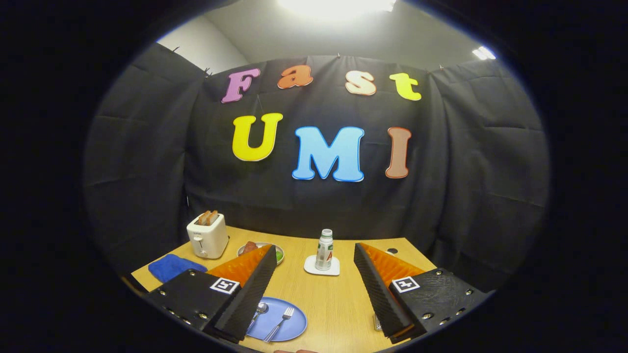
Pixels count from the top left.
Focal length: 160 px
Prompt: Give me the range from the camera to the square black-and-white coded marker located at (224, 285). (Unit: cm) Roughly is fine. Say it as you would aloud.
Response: six centimetres

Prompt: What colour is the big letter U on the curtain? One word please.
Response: Yellow

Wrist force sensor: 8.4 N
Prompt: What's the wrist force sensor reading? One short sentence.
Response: The wrist force sensor reads 8.4 N.

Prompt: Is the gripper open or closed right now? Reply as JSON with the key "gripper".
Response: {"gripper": "open"}

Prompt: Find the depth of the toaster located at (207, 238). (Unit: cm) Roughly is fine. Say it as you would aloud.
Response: forty-five centimetres

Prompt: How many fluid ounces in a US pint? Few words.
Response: 16 US fluid ounces

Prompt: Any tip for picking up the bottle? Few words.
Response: Grip it mid-body, keep it upright

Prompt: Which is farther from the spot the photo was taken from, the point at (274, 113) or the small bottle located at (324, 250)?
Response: the point at (274, 113)

